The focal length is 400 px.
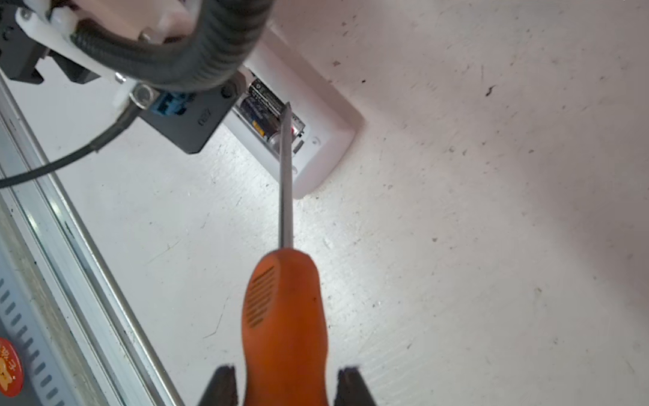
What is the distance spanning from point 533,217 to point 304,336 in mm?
161

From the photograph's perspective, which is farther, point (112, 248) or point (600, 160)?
point (112, 248)

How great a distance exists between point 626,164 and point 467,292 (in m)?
0.089

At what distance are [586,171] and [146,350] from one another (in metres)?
0.292

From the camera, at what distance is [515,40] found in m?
0.196

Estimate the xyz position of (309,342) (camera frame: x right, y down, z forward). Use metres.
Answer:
(-0.004, 0.026, 0.086)

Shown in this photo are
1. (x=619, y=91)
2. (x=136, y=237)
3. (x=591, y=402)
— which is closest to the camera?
(x=619, y=91)

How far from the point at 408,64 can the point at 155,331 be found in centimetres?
24.0

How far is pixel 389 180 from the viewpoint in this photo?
0.735 feet

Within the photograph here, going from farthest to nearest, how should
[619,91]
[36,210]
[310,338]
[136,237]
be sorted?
[36,210] > [136,237] > [619,91] > [310,338]

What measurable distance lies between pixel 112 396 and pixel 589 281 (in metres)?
0.321

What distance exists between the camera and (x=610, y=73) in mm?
188

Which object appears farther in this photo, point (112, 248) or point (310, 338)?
point (112, 248)

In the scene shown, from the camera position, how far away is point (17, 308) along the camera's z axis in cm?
32.8

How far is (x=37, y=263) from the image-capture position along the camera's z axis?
317mm

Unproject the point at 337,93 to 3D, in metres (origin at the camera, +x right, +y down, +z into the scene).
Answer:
(0.006, -0.058, 0.224)

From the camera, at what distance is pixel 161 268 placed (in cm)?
28.0

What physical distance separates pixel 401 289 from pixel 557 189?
0.293 ft

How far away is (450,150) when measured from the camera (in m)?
0.213

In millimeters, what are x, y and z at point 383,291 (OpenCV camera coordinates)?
(31, 45, 235)

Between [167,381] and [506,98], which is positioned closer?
[506,98]

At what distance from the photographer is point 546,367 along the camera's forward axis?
0.711 ft

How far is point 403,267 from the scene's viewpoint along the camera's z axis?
0.230 m
